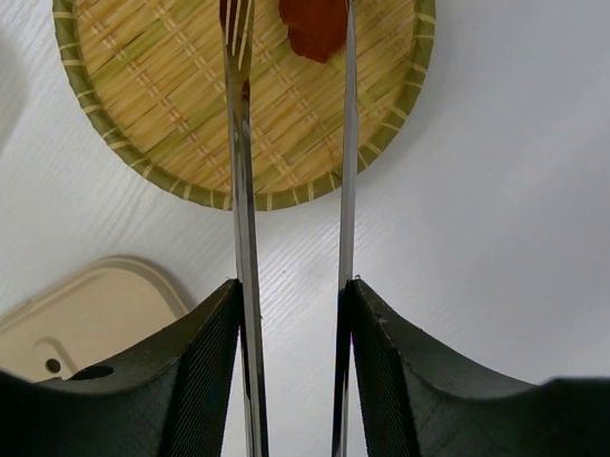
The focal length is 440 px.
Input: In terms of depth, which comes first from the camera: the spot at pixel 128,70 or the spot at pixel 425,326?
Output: The spot at pixel 128,70.
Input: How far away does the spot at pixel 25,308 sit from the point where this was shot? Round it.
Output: 0.27 metres.
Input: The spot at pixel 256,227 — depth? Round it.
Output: 0.25 metres.
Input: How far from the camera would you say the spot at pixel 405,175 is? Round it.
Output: 0.24 metres.
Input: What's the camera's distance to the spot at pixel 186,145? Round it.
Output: 0.23 metres.
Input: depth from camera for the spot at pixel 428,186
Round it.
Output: 0.24 metres.
